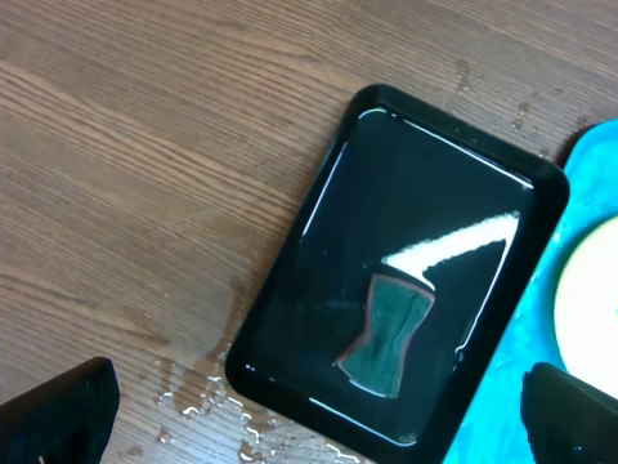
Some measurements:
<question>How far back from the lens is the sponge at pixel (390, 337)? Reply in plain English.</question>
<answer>The scene depth at the sponge at pixel (390, 337) is 14.1 in.</answer>
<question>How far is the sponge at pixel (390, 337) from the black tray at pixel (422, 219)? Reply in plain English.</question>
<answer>The sponge at pixel (390, 337) and the black tray at pixel (422, 219) sit about 4.1 in from each other.</answer>
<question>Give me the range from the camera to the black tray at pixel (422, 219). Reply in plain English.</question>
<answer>From the lens, the black tray at pixel (422, 219) is about 14.1 in away.</answer>
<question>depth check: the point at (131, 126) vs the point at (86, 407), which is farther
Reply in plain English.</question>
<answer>Between the point at (131, 126) and the point at (86, 407), the more distant from the lens is the point at (131, 126).</answer>
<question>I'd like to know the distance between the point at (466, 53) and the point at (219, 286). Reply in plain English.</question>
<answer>The actual distance between the point at (466, 53) and the point at (219, 286) is close to 11.8 in.</answer>
